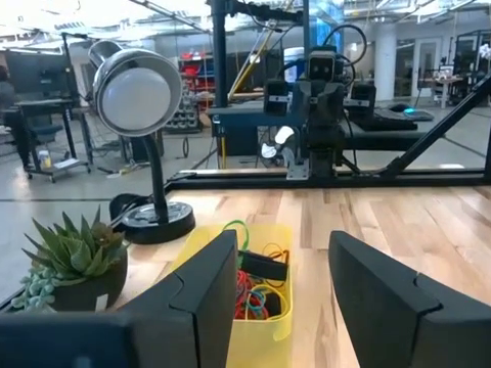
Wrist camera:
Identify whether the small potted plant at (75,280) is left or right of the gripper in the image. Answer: left
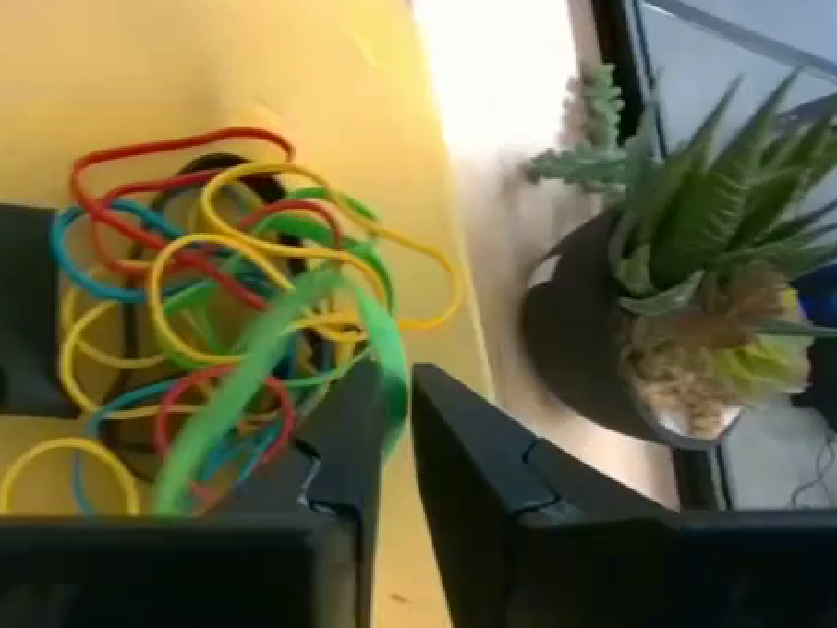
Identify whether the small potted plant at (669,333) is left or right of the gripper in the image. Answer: right
